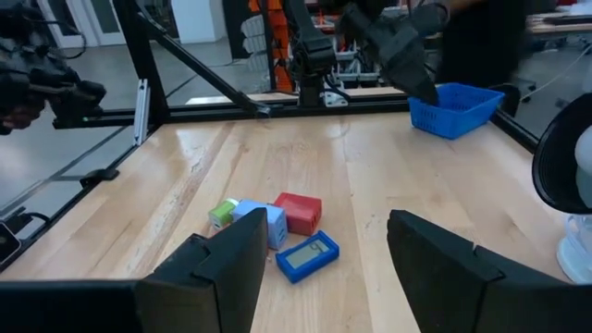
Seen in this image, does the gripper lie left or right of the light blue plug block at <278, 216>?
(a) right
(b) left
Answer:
a
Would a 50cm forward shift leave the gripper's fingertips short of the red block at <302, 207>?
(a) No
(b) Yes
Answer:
a
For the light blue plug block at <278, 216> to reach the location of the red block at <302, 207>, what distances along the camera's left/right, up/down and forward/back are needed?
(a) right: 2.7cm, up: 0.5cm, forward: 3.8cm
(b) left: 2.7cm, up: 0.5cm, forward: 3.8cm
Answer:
a
